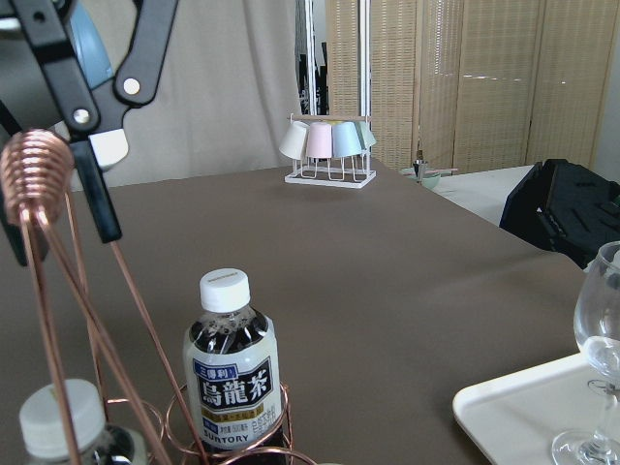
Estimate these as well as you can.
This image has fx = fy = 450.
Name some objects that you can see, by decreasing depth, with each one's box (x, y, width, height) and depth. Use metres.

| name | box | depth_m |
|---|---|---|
| woven folding screen | [526, 0, 92, 167] | 2.140 |
| beige curtain | [82, 0, 217, 186] | 1.872 |
| white cup rack | [284, 114, 92, 75] | 1.314 |
| pastel cup | [355, 121, 22, 29] | 1.201 |
| pastel cup | [279, 121, 30, 39] | 1.188 |
| pastel cup | [306, 122, 26, 37] | 1.150 |
| pastel cup | [332, 121, 30, 37] | 1.134 |
| white tray | [452, 354, 152, 111] | 0.434 |
| oolong tea bottle | [183, 268, 99, 184] | 0.271 |

